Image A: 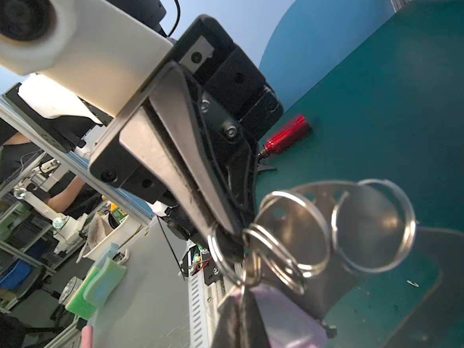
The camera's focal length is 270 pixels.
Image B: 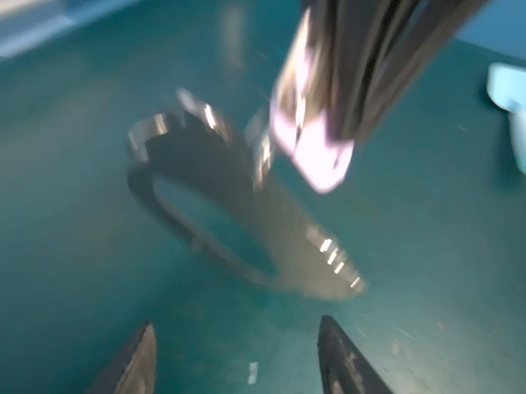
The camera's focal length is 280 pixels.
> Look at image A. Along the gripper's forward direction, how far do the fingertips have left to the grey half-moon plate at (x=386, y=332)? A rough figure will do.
Roughly 5 inches
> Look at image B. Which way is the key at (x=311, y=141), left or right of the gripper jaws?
Right
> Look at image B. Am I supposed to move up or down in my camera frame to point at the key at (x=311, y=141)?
Up
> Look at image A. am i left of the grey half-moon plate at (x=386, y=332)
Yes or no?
Yes
